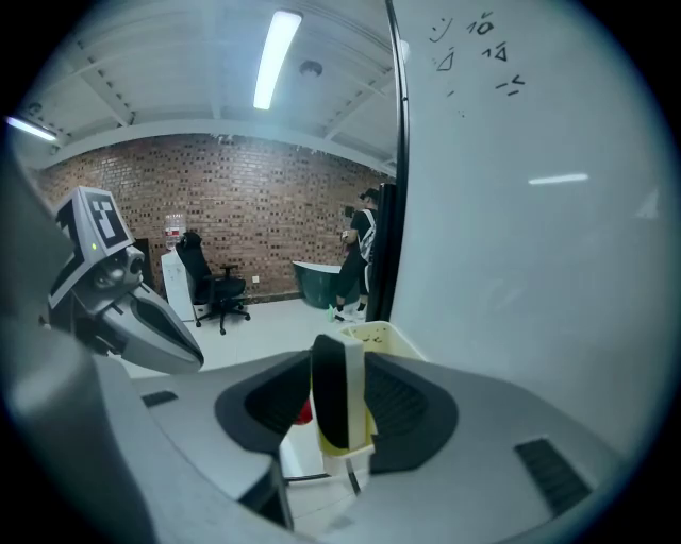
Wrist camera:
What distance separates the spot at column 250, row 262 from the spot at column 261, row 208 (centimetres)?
They're about 80 centimetres apart.
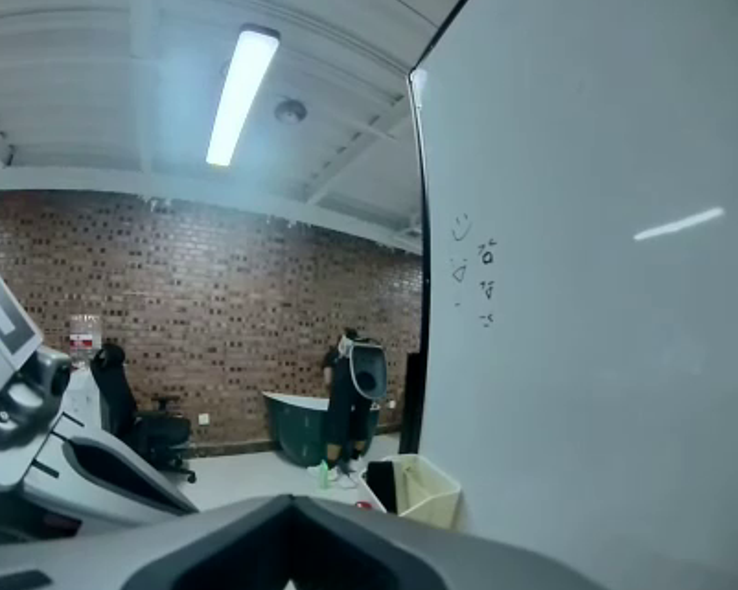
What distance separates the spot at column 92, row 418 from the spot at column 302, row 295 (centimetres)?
They're about 227 centimetres apart.
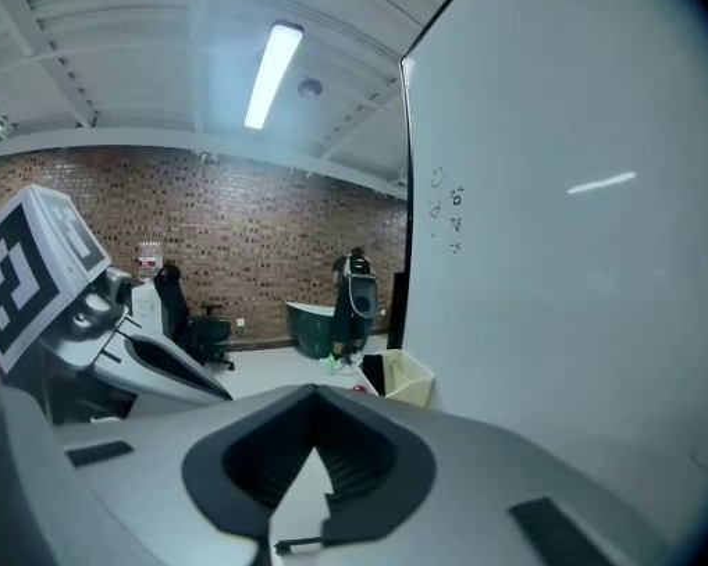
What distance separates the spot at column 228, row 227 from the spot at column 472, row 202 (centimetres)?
They're about 258 centimetres apart.
